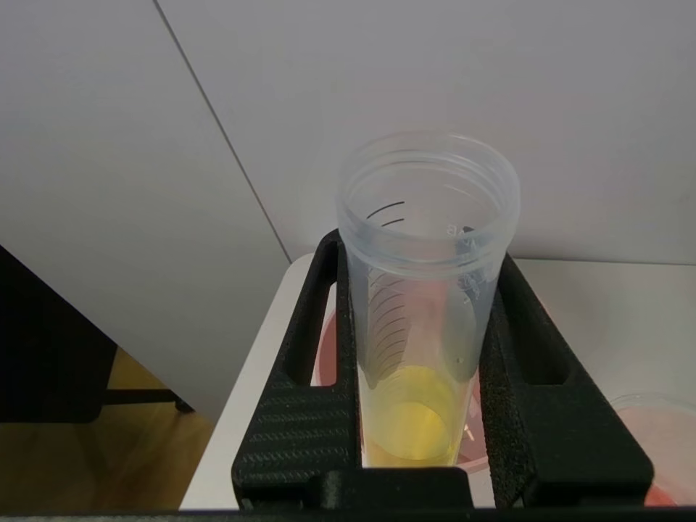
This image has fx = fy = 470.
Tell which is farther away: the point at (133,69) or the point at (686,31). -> The farther one is the point at (133,69).
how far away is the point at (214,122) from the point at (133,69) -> It's about 0.068 m.
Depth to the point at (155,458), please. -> 1.162 m from the camera.
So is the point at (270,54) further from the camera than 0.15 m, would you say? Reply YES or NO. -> YES.
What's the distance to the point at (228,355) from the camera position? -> I'd estimate 0.749 m.
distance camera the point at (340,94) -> It's roughly 0.331 m from the lens.
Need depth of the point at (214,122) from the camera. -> Around 0.382 m.
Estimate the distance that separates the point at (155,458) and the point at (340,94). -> The distance is about 1.124 m.
